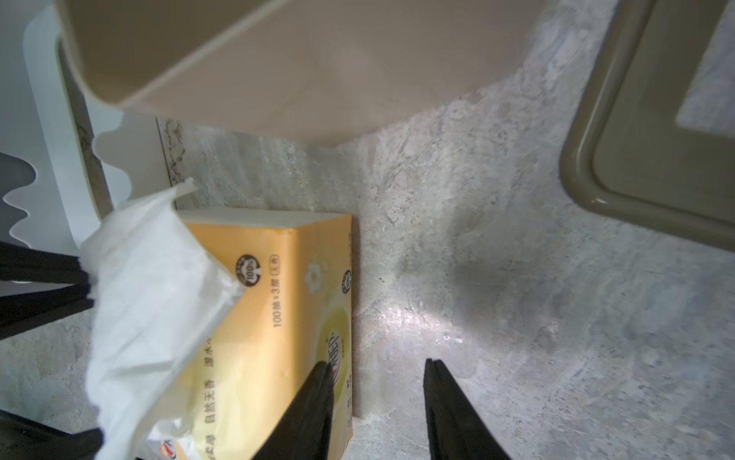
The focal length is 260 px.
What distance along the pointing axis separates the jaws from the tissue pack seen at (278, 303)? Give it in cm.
approx. 1.2 centimeters

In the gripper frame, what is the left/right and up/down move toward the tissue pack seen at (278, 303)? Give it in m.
0.037 meters to the left, then 0.020 meters up

